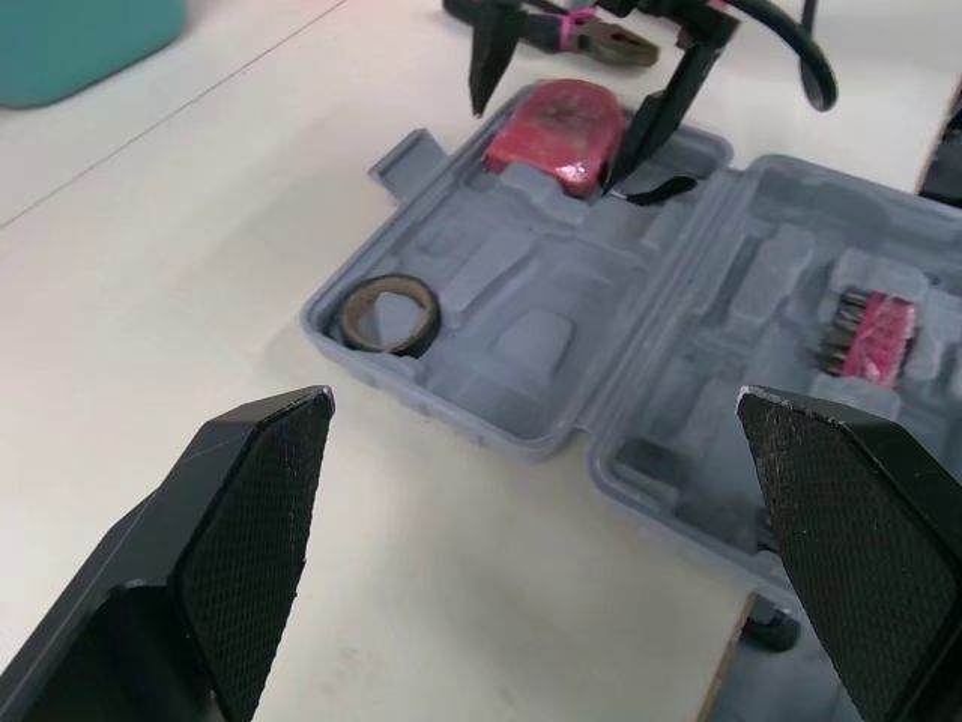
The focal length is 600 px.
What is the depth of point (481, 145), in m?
0.309
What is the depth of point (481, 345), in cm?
24.5
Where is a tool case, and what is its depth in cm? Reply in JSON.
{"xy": [603, 316], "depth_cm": 25.2}
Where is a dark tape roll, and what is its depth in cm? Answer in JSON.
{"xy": [358, 300], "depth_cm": 25.4}
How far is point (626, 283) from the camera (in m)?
0.260
